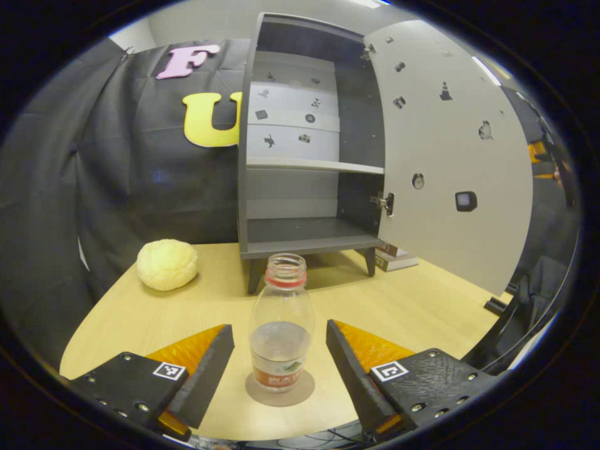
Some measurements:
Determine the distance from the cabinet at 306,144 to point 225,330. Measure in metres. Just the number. 0.646
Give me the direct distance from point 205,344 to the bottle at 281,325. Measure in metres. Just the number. 0.063
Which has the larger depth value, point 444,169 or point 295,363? point 444,169
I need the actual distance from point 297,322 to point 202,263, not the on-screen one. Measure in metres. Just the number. 0.495
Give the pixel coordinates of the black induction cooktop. No black induction cooktop in this image
